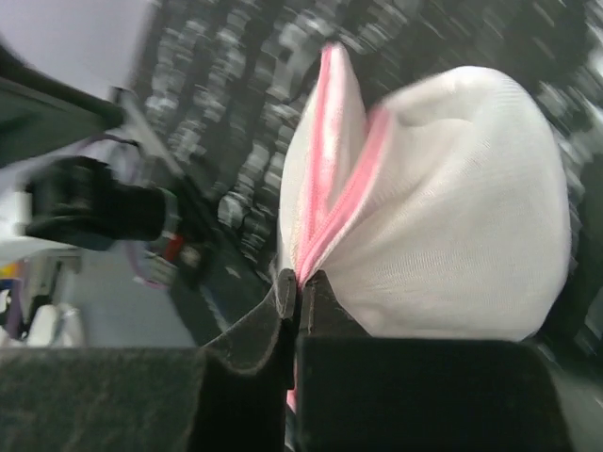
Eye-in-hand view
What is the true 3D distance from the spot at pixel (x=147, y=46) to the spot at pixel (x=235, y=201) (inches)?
I'd say 14 inches.
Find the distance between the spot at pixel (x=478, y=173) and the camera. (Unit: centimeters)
Close to 16 centimeters.
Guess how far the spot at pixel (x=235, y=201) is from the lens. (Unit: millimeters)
Estimated at 405 millimeters.
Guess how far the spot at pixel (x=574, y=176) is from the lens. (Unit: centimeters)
19 centimeters, roughly.
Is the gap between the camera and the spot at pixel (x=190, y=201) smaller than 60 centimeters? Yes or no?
yes
